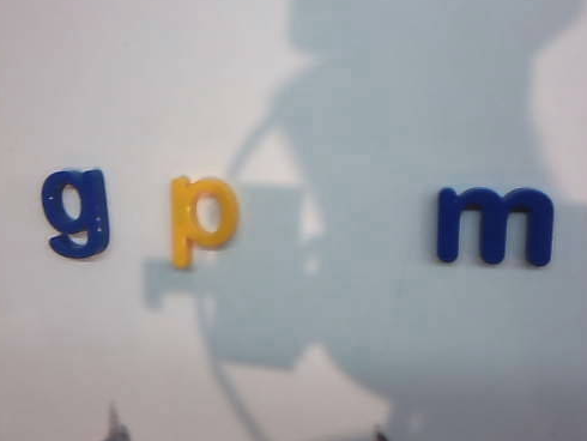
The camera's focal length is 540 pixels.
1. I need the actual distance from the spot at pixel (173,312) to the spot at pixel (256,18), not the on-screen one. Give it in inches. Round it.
I'd say 4 inches.
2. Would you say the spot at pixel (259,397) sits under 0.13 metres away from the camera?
Nope.
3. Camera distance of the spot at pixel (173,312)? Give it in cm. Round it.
Roughly 20 centimetres.
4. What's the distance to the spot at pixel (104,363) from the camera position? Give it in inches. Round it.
The depth is 8 inches.
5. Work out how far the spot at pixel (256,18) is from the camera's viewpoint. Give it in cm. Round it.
Somewhere near 18 centimetres.
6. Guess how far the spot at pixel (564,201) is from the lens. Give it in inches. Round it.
6 inches, roughly.
